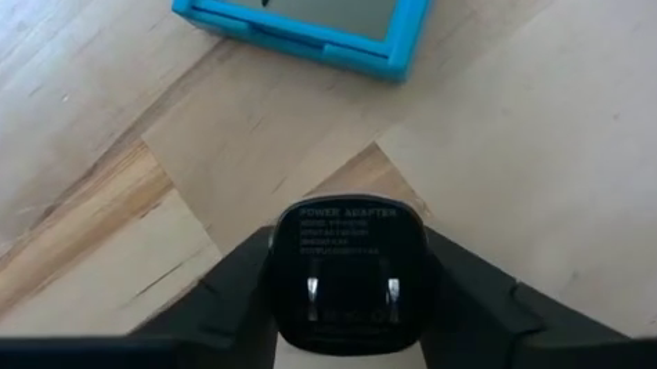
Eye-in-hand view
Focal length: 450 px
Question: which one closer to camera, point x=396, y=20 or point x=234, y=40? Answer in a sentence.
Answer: In this photo, of point x=396, y=20 and point x=234, y=40, the one closer to the camera is point x=396, y=20.

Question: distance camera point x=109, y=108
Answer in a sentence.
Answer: The estimated depth of point x=109, y=108 from the camera is 0.127 m.

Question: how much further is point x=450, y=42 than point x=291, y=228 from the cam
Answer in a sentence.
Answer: The front-to-back separation from point x=291, y=228 back to point x=450, y=42 is 0.028 m.

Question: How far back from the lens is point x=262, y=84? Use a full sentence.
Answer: The distance from the camera to point x=262, y=84 comes out to 0.119 m.

